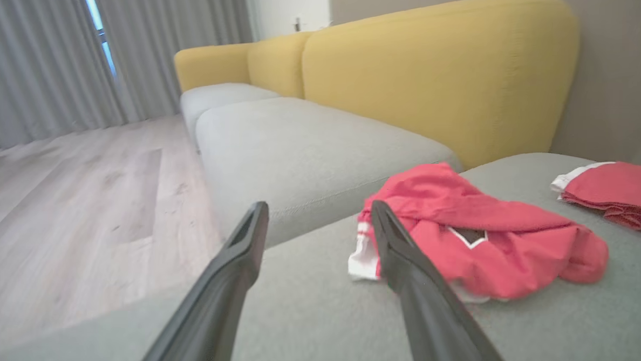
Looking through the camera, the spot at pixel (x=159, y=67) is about 9 feet away.
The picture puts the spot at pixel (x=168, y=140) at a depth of 7 feet.
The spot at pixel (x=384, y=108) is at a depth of 3 feet.
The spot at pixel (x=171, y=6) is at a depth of 9 feet.
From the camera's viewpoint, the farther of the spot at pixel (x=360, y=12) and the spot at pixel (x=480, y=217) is the spot at pixel (x=360, y=12).
